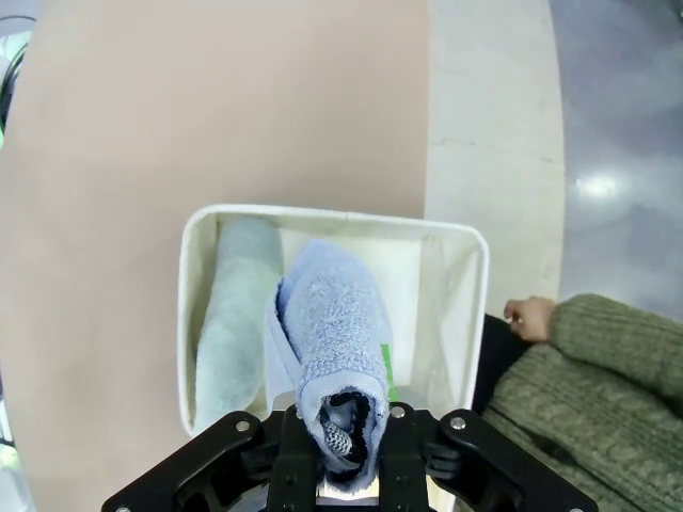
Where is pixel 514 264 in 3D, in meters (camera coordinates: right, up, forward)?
(0.708, 0.009, 1.492)

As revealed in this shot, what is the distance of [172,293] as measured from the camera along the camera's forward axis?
43.3 cm

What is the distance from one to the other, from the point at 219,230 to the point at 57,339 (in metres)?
0.275

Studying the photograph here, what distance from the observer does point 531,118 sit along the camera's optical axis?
1.471 m

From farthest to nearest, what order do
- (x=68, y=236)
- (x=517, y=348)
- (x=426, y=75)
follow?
1. (x=517, y=348)
2. (x=426, y=75)
3. (x=68, y=236)

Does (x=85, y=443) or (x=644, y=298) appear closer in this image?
(x=85, y=443)

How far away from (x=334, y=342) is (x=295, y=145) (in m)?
0.376

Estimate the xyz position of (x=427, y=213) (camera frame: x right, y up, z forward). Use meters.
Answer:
(0.313, 0.194, 1.404)

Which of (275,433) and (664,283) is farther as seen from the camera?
(664,283)

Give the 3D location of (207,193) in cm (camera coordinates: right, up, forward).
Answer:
(-15.9, 8.6, 43.4)

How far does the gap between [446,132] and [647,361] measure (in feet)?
3.959

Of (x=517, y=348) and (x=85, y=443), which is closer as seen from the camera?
(x=85, y=443)

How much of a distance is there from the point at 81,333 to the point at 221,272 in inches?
9.09

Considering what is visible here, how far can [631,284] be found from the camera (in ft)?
5.478

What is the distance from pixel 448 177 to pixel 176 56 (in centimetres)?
117.0

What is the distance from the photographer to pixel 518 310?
57.6cm

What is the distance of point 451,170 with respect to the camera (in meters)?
1.408

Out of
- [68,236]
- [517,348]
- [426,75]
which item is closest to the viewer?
[68,236]

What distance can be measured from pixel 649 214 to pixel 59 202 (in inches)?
96.63

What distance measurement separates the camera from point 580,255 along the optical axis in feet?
5.139

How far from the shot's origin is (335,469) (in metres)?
0.096

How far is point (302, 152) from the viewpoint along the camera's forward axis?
452mm

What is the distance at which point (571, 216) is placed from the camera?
5.060ft
